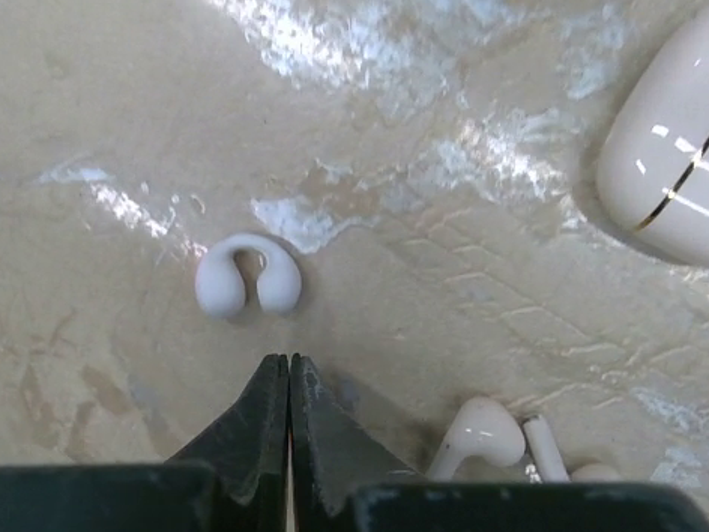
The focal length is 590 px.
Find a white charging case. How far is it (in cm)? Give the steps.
Pixel: (682, 154)
Endpoints: (680, 29), (680, 260)
Apparent size = 260 - 29 = 231 px
Actual size ≈ 4.8 cm
Depth = focal length * actual size / apparent size = 590 * 4.8 / 231 = 12.3 cm
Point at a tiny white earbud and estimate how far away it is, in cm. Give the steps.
Pixel: (485, 432)
Endpoints: (447, 431), (511, 465)
Apparent size = sqrt((511 - 447)^2 + (465 - 431)^2) = 72 px
Actual size ≈ 1.7 cm
Depth = focal length * actual size / apparent size = 590 * 1.7 / 72 = 13.9 cm
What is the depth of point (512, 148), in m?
0.145
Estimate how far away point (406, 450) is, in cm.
16.0
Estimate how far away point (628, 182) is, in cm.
12.3
